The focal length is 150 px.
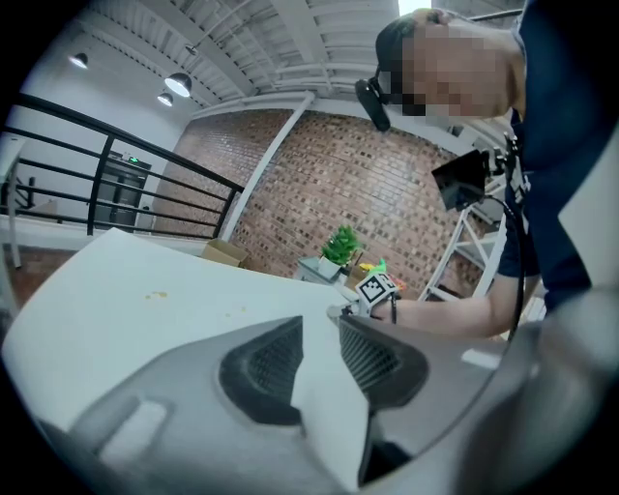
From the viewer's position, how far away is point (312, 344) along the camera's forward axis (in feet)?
0.893

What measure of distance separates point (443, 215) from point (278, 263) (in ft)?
5.469

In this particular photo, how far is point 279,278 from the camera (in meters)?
0.485

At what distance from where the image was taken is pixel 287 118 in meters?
1.659

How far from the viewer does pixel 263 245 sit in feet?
5.256

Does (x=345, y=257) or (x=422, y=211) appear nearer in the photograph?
(x=345, y=257)

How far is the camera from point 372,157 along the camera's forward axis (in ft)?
4.163

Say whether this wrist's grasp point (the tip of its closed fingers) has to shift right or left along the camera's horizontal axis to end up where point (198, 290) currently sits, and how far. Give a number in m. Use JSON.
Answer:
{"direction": "left", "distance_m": 0.236}

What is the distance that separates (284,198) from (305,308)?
1.380m

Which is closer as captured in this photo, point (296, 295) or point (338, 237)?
point (296, 295)

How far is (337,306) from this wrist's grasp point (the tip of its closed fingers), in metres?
0.312

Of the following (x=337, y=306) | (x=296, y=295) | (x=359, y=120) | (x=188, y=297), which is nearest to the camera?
(x=188, y=297)

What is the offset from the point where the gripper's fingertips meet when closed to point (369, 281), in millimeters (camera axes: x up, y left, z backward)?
(-39, -127, -230)

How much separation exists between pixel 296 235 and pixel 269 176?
842mm

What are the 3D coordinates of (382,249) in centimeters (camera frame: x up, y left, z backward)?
(-4.9, -59.0, -120.6)

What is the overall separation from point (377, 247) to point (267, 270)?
115.6 cm

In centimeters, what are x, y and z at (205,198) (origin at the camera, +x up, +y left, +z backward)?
(77.6, 185.0, -209.6)

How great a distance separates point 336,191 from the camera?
1373 mm

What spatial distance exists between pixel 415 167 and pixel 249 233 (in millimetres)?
1922

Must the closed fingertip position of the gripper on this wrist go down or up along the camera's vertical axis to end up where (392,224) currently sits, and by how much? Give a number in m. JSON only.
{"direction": "up", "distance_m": 0.224}

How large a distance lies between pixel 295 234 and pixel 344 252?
2.846 feet

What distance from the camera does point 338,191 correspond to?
1.365m

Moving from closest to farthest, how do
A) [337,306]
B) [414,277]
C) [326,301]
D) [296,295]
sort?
[337,306], [296,295], [326,301], [414,277]

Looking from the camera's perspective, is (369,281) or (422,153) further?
(422,153)

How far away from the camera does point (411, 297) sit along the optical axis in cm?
108.6

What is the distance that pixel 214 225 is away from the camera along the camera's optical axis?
157.9 cm

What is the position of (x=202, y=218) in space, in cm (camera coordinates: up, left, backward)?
(43.6, 185.5, -206.9)
